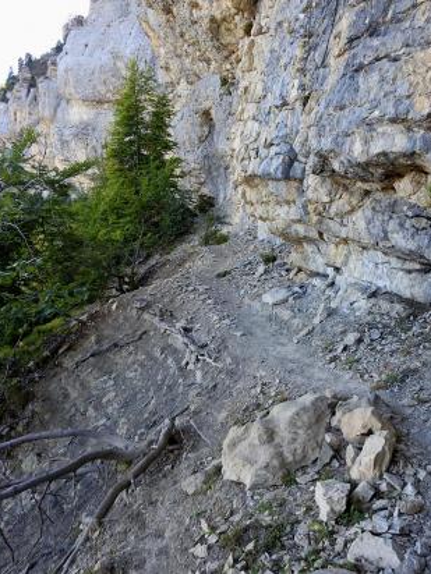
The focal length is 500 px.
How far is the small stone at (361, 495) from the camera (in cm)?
566.0
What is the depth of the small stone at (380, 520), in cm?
527.0
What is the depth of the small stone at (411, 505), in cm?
537.1
